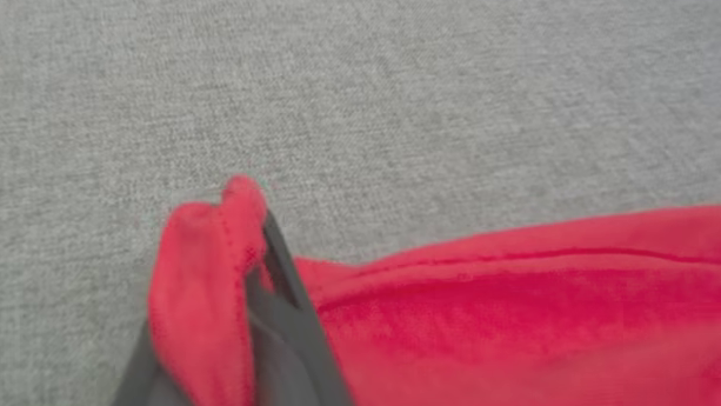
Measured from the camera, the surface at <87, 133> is 12.9 cm away.
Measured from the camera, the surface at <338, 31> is 16.7 cm away.
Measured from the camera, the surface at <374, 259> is 12.5 cm away.
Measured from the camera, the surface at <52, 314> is 10.4 cm away.
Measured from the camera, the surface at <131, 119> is 13.4 cm away.
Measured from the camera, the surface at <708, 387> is 11.7 cm away.
